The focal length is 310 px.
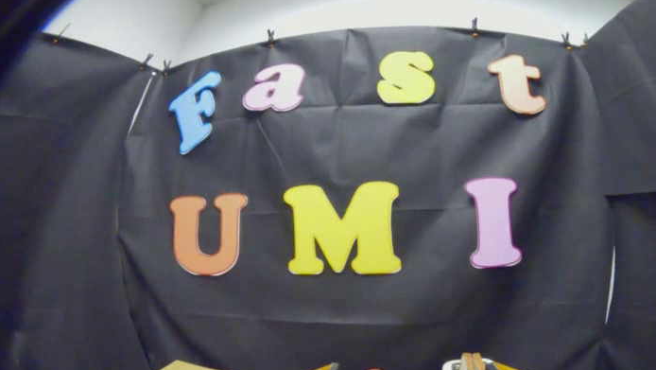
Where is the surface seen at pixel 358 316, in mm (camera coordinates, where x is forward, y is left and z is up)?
(814, -74, -437)

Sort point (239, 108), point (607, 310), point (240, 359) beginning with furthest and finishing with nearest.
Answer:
point (239, 108) → point (240, 359) → point (607, 310)

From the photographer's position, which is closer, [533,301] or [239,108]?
[533,301]

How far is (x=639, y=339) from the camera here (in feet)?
1.27

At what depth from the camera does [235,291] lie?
3.016 ft

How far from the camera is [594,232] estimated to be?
66.7 cm

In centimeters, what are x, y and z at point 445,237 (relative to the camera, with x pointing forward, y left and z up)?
(81.8, -33.7, -16.9)

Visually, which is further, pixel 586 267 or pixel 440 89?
pixel 440 89

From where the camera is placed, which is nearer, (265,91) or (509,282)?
(509,282)

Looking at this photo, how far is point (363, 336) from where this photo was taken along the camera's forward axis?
0.80 metres

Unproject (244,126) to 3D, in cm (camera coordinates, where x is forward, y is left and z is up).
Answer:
(107.6, 31.7, 25.1)

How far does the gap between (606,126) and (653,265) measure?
1.966ft

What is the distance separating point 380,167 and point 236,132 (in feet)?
1.80

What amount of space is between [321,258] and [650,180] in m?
1.05

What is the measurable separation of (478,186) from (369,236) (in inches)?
14.63

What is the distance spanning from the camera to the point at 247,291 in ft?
2.99

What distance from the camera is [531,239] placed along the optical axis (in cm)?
75.4

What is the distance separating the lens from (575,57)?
2.832 ft

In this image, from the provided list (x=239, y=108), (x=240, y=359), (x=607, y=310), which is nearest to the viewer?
(x=607, y=310)

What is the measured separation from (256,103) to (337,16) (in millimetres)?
608

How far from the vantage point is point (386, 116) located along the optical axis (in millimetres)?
966

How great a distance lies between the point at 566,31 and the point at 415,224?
51.56 inches

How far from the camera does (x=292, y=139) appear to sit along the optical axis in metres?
1.01
